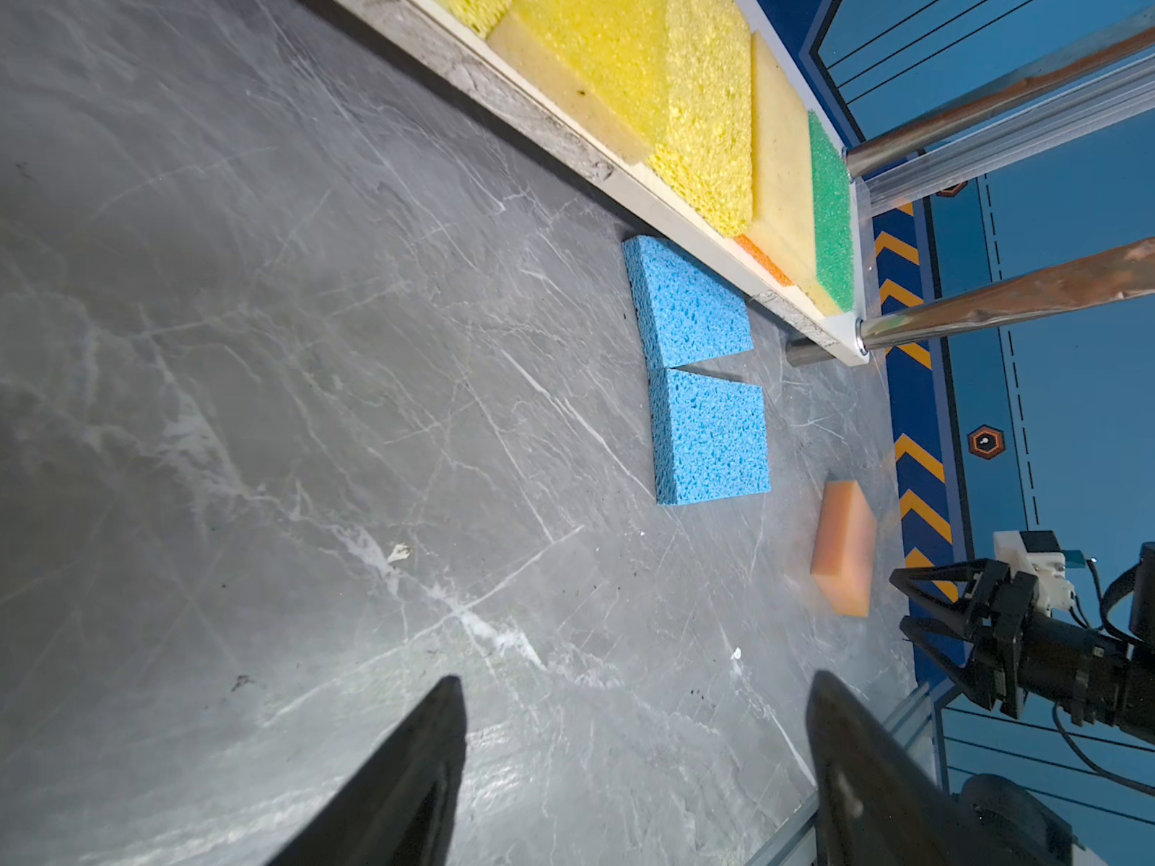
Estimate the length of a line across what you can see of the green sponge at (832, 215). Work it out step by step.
Real span ≈ 12.1 cm
Opposite edges: (828, 135), (837, 305)
Apparent span = sqrt((837 - 828)^2 + (305 - 135)^2) = 170 px
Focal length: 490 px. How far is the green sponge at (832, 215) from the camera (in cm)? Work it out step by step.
Depth = focal length * real span / apparent span = 490 * 12.1 / 170 = 34.9 cm
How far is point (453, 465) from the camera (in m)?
0.199
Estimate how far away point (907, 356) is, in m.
0.764
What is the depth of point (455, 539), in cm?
19.6
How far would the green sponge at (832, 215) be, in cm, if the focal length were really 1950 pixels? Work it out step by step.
Depth = focal length * real span / apparent span = 1950 * 12.1 / 170 = 138.8 cm
